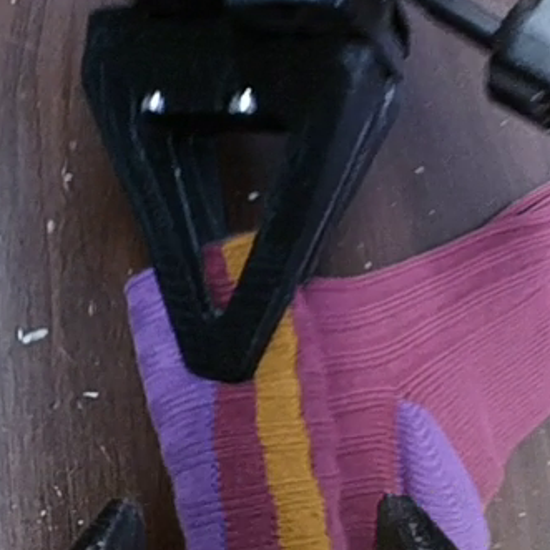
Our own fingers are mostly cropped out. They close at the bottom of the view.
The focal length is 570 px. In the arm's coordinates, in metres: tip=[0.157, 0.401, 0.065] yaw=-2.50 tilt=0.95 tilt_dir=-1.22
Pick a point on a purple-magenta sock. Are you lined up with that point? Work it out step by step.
Purple-magenta sock: at (411, 344)
Where the gripper would land if it went straight down: (236, 524)
Error right in the picture: about 0.068 m
Error up in the picture: about 0.051 m
Picture right, in the arm's axes = (cos(yaw), sin(yaw)) = (cos(-2.50), sin(-2.50)) = (-0.801, -0.598)
Picture up, in the arm's axes = (-sin(yaw), cos(yaw)) = (0.598, -0.801)
Move = error right * picture right + error up * picture up = 0.068 * (-0.801, -0.598) + 0.051 * (0.598, -0.801) = (-0.024, -0.082) m
Goal = tip + move = (0.157, 0.401) + (-0.024, -0.082) = (0.133, 0.319) m
Distance to move = sqrt((-0.024)^2 + (-0.082)^2) = 0.085 m
Lined up (within 0.02 m)? 0.085 >= 0.02, so no
